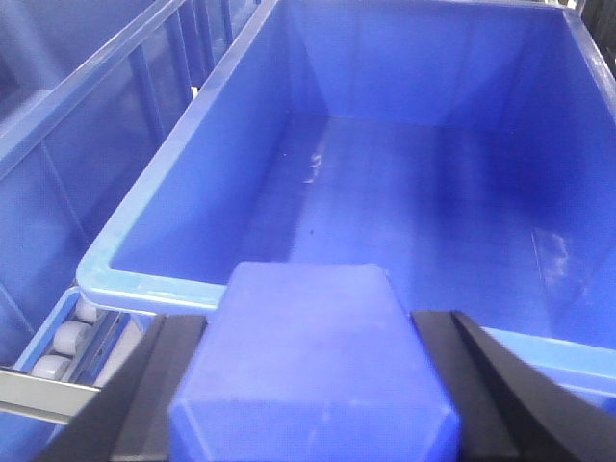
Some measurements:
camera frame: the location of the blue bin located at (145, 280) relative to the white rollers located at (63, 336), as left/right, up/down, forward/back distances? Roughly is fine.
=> right 0.13 m, then up 0.07 m, then back 0.17 m
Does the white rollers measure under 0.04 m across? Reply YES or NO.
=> YES
